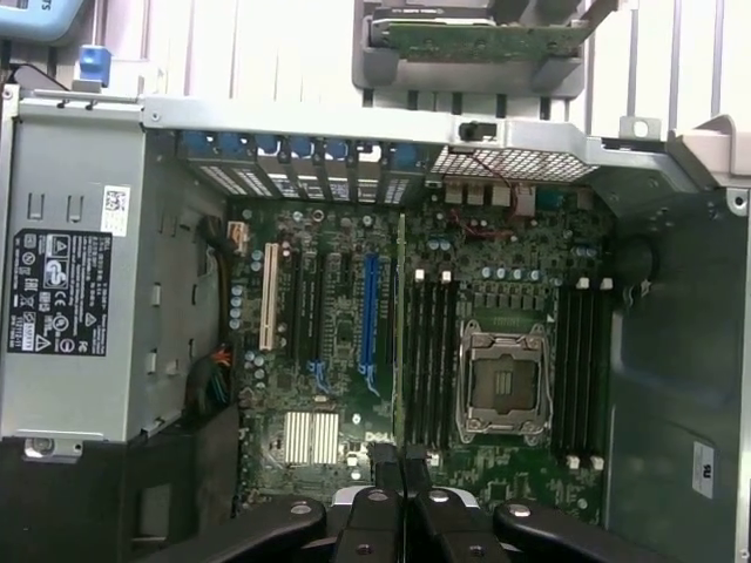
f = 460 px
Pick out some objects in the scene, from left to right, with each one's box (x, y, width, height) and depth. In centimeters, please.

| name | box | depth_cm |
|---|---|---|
| blue plastic device | [79, 45, 32, 42] | 24.3 |
| green circuit board | [229, 186, 382, 336] | 38.8 |
| black memory slot | [287, 252, 15, 109] | 37.8 |
| black memory slot | [310, 253, 17, 108] | 37.9 |
| blue expansion slot | [359, 253, 21, 142] | 38.2 |
| black memory slot | [385, 258, 13, 108] | 38.9 |
| green circuit board | [388, 22, 203, 41] | 36.1 |
| black memory slot | [402, 284, 20, 158] | 38.6 |
| black memory slot | [415, 282, 20, 161] | 38.6 |
| black memory slot | [426, 284, 21, 164] | 38.7 |
| black memory slot | [439, 282, 20, 167] | 38.8 |
| silver CPU socket | [456, 320, 94, 123] | 38.9 |
| black memory slot | [552, 289, 19, 167] | 39.2 |
| black memory slot | [564, 291, 18, 161] | 39.2 |
| black memory slot | [574, 291, 22, 162] | 39.1 |
| black memory slot | [587, 291, 26, 163] | 39.1 |

